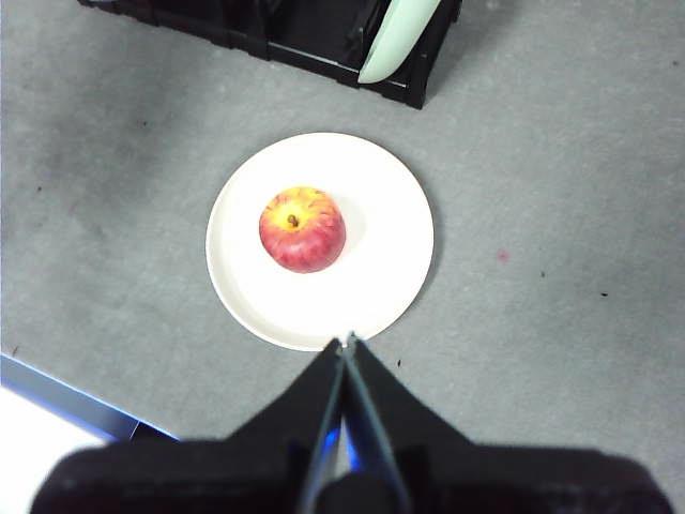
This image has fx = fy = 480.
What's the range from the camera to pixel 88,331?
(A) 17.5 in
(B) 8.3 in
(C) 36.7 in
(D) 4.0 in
A
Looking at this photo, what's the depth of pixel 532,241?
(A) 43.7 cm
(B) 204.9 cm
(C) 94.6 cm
A
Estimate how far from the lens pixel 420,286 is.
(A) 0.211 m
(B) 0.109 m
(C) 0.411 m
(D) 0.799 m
C
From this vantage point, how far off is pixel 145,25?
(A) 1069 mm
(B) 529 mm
B
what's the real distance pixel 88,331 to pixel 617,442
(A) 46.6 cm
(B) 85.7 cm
A
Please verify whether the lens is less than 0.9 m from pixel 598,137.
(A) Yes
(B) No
A
